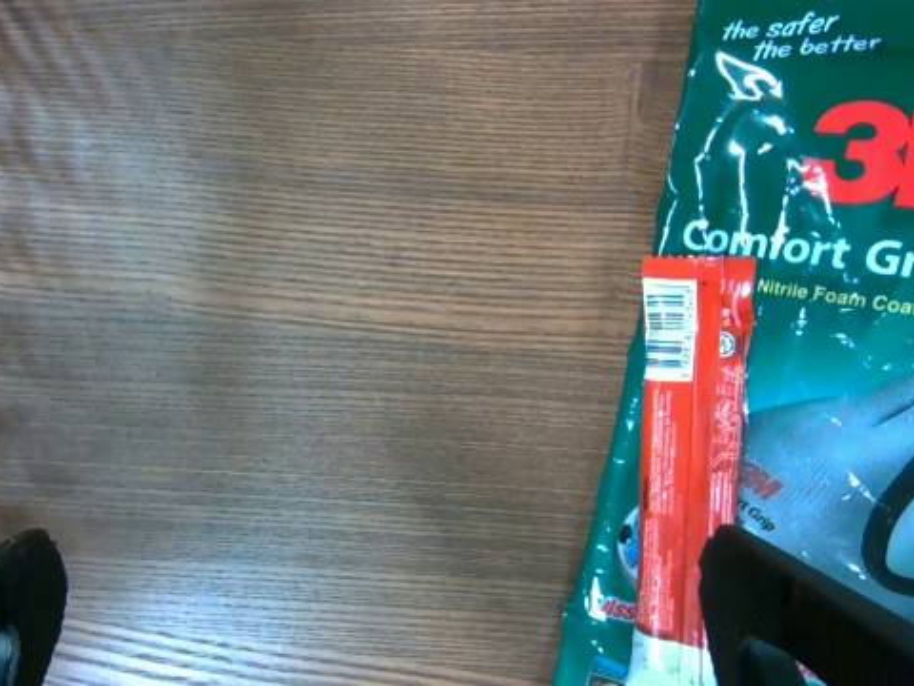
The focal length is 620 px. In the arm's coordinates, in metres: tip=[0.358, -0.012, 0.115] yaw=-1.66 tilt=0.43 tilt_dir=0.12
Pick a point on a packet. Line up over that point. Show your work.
Packet: at (831, 164)
Spot straight below the gripper: (416, 428)
Error right in the image ≈ 0.123 m
Error up in the image ≈ 0.085 m
Image right, in the arm's axes = (cos(yaw), sin(yaw)) = (cos(-1.66), sin(-1.66)) = (-0.089, -0.996)
Image up, in the arm's axes = (-sin(yaw), cos(yaw)) = (0.996, -0.089)
Move = error right * image right + error up * image up = 0.123 * (-0.089, -0.996) + 0.085 * (0.996, -0.089) = (0.074, -0.130) m
Target = tip + move = (0.358, -0.012) + (0.074, -0.130) = (0.432, -0.142) m
Length of the move = sqrt(0.074^2 + (-0.130)^2) = 0.150 m
Lined up before the move (within 0.02 m)? 0.150 >= 0.02, so no
